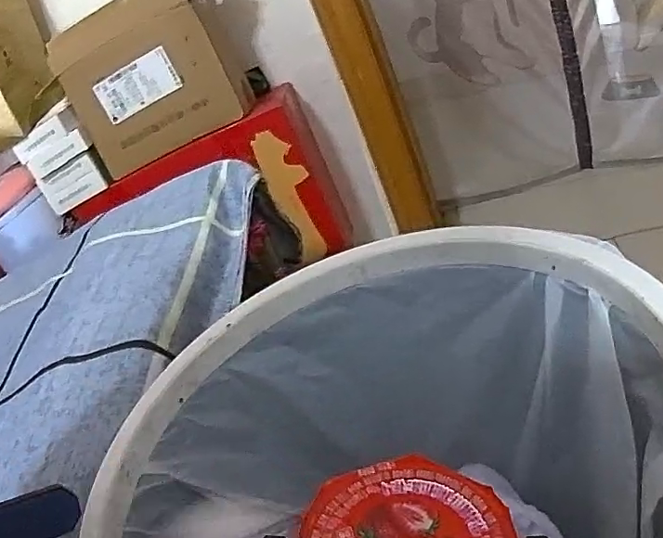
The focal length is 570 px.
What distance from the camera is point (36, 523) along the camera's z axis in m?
0.172

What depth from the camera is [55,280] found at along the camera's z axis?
478 mm

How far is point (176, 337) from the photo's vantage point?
0.326 meters

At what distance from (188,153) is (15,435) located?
651 mm

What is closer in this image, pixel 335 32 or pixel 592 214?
pixel 335 32

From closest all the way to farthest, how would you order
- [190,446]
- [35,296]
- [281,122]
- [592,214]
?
[190,446], [35,296], [281,122], [592,214]

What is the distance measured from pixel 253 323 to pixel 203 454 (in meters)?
0.069

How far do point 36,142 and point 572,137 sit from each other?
3.721 ft

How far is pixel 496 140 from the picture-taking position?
1306 millimetres

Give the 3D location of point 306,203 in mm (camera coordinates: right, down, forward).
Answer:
(-40, -107, 925)

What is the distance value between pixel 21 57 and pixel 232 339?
2.788 feet

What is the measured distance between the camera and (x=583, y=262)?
8.46 inches

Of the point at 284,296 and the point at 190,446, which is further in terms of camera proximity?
the point at 284,296

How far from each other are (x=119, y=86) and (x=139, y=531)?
769mm

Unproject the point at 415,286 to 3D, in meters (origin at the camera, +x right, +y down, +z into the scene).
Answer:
(0.040, 0.008, 0.275)

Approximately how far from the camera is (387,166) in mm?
1053

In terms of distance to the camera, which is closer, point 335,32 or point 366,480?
point 366,480

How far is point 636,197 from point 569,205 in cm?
16.0

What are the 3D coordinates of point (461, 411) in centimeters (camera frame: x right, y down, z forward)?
(6.5, 7.1, 27.5)

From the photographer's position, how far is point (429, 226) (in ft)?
3.664

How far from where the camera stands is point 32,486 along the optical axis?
0.235 m

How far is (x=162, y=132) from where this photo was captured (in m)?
0.861

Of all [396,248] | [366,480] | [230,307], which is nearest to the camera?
[366,480]
